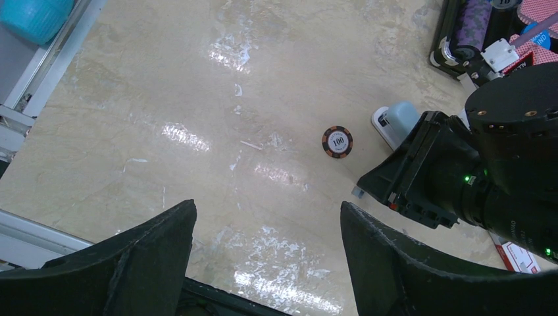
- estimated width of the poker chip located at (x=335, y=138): 1.6 inches
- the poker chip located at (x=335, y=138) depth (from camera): 13.7 inches
